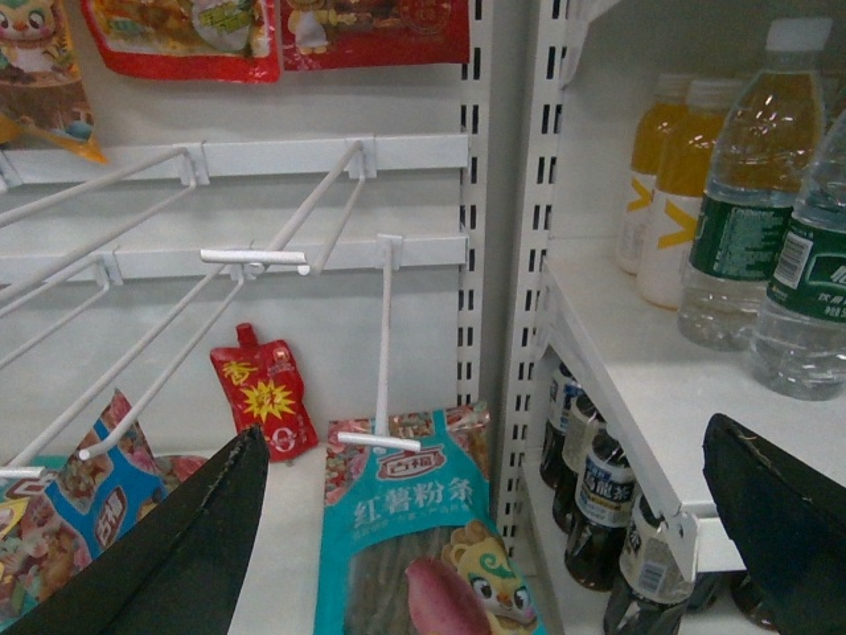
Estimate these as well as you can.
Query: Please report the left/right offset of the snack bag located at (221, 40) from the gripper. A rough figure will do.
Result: Left: 7 in
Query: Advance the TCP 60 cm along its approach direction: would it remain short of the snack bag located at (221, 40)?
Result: Nope
